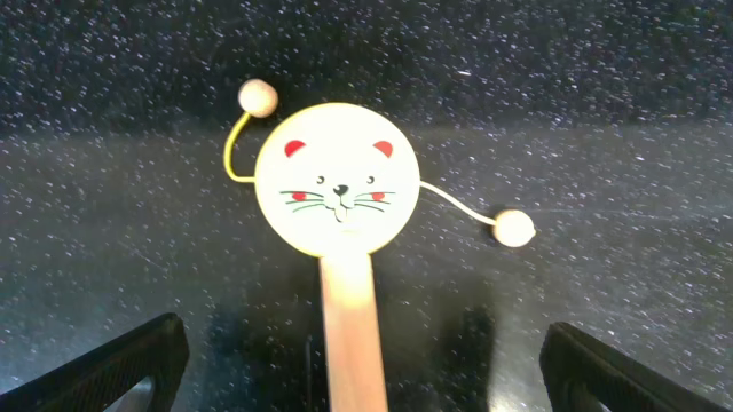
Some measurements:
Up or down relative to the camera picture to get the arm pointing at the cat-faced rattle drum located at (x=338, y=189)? up
